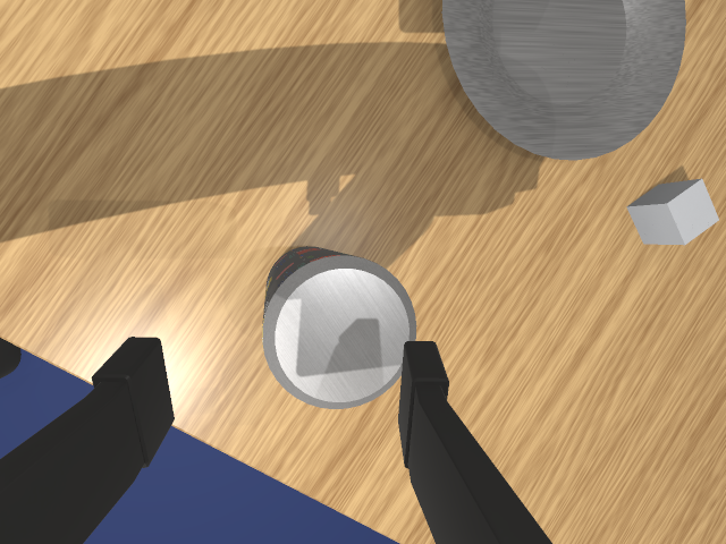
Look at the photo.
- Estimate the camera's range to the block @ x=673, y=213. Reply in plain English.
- 28.4 cm.
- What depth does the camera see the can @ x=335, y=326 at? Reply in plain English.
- About 13.7 cm.
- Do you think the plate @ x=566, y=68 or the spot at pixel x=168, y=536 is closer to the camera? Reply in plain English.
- It's the plate @ x=566, y=68.
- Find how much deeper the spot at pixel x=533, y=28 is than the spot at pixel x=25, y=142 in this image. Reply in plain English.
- The spot at pixel x=533, y=28 sits 5.4 cm further back.
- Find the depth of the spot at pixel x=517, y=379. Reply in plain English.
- That's 30.7 cm.
